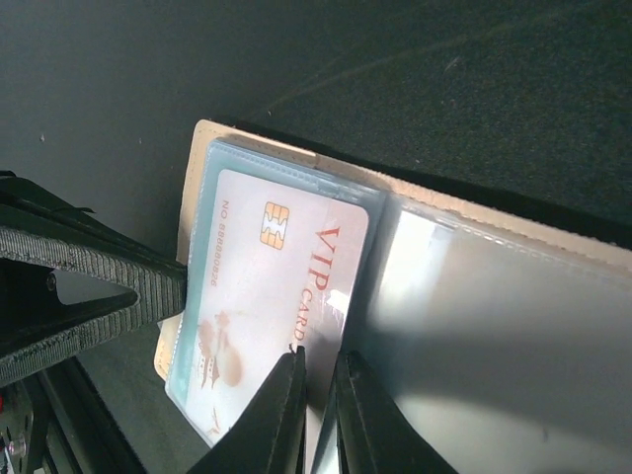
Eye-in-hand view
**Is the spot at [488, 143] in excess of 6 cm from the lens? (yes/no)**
yes

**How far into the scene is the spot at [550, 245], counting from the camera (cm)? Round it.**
around 7 cm

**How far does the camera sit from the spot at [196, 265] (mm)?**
around 133 mm

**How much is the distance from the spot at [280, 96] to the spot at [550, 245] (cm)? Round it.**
around 9 cm

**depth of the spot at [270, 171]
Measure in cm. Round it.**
around 11 cm

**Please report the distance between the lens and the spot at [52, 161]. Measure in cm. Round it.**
around 27 cm

